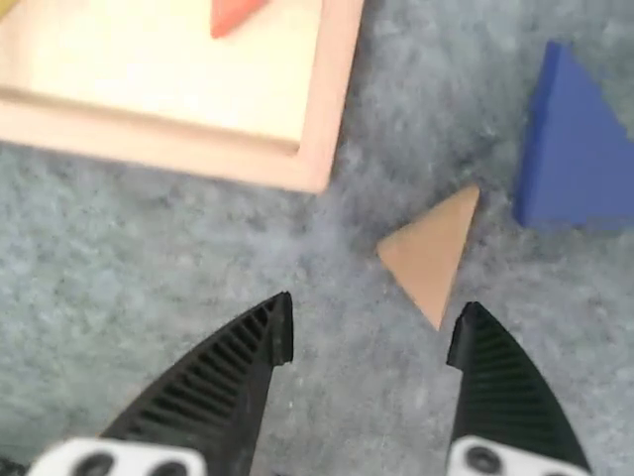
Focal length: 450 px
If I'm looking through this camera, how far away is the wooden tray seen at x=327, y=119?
It's about 121 mm away.
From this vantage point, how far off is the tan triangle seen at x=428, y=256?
Estimated at 136 mm.
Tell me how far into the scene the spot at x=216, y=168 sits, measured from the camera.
It's about 127 mm away.
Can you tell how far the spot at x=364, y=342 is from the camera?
Roughly 161 mm from the viewpoint.
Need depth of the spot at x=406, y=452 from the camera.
Depth: 182 mm.
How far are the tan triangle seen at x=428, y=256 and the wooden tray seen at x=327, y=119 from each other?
Around 51 mm.
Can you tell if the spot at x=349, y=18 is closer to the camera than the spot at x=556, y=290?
yes
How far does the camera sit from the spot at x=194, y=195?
That's 140 mm.
